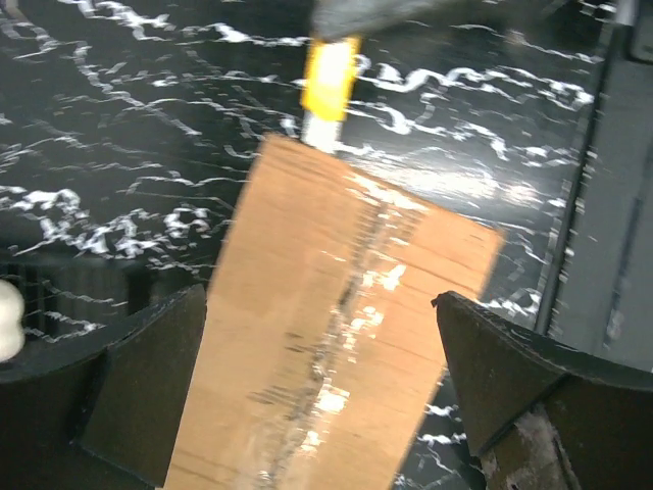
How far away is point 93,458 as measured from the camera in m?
0.080

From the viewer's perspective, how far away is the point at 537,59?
38.7 centimetres

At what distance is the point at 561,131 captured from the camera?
1.296 ft

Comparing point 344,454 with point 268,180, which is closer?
point 268,180

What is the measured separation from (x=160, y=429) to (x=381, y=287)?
0.480 feet

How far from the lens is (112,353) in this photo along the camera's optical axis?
85 mm

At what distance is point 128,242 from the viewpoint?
1.333 feet

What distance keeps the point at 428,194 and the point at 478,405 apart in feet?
1.018

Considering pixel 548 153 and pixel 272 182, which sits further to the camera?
pixel 548 153

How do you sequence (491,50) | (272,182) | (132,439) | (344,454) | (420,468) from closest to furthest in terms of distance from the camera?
(132,439) < (272,182) < (344,454) < (491,50) < (420,468)

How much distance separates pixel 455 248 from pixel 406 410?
0.103 m

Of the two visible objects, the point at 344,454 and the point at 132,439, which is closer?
the point at 132,439

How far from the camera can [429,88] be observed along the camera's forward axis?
15.33 inches

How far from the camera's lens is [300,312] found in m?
0.232

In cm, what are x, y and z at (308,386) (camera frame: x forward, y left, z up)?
(23.8, 1.2, -8.2)

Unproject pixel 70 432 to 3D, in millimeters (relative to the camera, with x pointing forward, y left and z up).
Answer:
(73, 48, -34)

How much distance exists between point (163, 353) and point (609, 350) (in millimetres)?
470

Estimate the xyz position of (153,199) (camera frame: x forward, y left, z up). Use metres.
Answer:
(0.401, 0.177, 0.050)

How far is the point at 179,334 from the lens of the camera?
12.2 centimetres

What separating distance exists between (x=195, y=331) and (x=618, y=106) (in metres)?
0.452

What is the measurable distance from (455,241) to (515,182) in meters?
0.219

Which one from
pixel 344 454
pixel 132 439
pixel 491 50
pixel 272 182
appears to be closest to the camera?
pixel 132 439

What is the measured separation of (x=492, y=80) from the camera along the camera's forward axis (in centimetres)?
38.9
